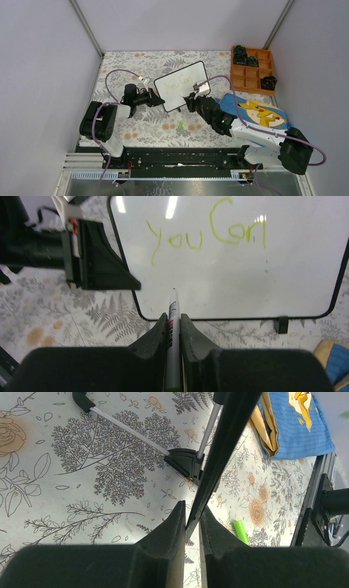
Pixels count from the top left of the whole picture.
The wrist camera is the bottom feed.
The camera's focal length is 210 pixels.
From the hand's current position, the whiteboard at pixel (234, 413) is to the right.
